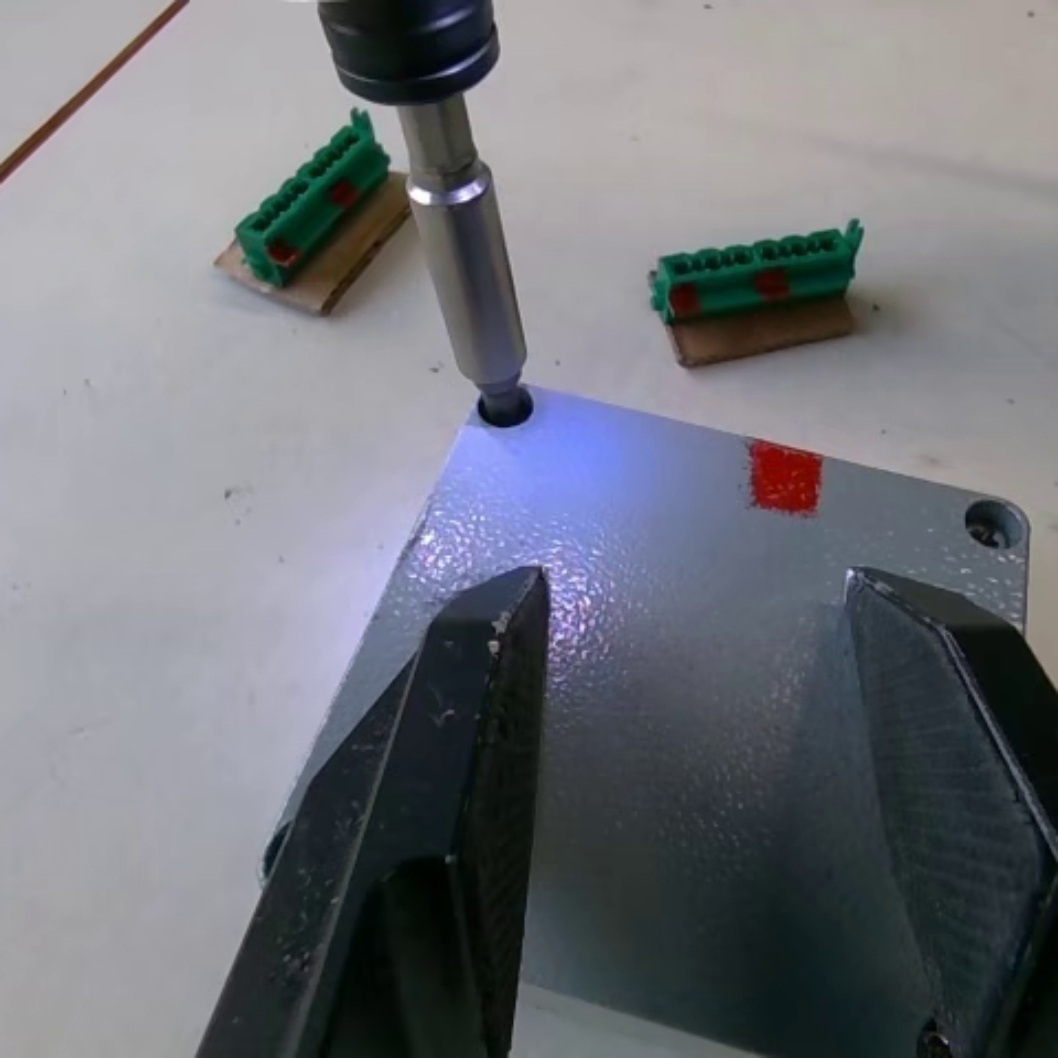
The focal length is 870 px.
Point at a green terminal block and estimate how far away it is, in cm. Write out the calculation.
Pixel: (300, 214)
Edge pixels: (294, 177), (340, 224)
Size in the image = √((340 - 294)² + (224 - 177)²) = 66 px
Real size ≈ 1.4 cm
Distance from the camera = focal length · real size / size in the image = 870 · 1.4 / 66 = 18.5 cm
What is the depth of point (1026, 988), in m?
0.062
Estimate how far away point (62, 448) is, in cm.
17.8
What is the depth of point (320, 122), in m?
0.237
